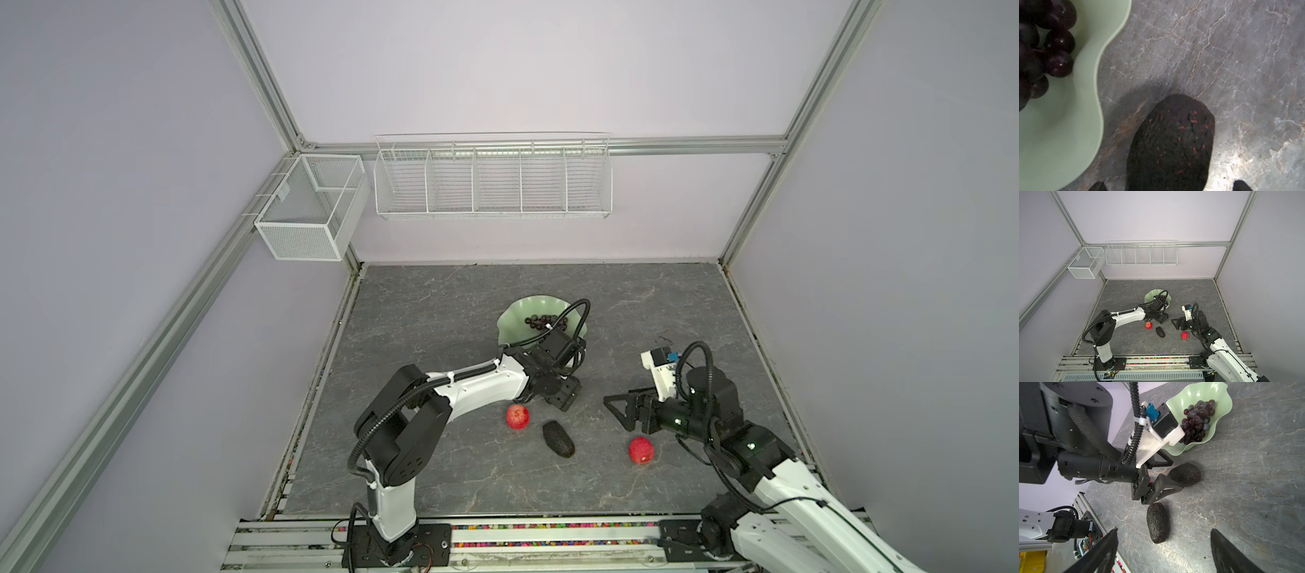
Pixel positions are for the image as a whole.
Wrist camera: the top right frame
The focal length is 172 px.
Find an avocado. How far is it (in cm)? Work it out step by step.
Location: (1172, 140)
Edges: (1126, 163), (1207, 177)
Span in pixels = sqrt((1207 - 1126)^2 + (177 - 163)^2) = 82 px
Real span: about 4.8 cm
Distance from the camera = focal length * real span / span in pixels = 172 * 4.8 / 82 = 10.1 cm
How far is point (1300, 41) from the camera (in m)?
0.146
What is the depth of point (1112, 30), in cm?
7.9
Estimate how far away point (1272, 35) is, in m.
0.145
